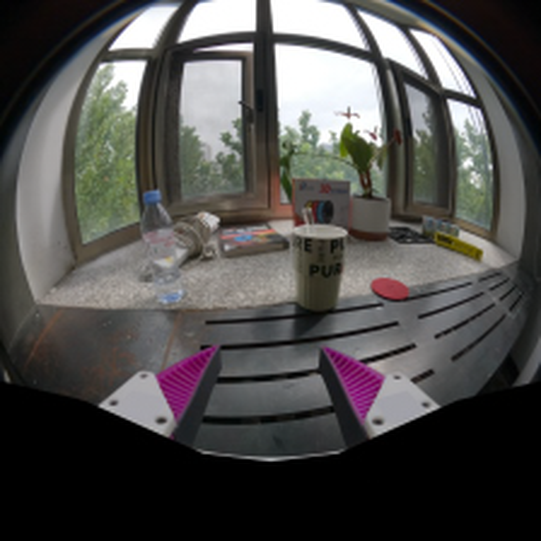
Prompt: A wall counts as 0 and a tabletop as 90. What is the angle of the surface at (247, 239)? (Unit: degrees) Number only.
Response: 89

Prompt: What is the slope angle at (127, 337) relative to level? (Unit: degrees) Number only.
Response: 0

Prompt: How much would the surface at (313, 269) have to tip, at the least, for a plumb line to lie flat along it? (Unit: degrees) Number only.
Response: 2

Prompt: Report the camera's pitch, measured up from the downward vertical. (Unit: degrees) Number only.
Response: 65

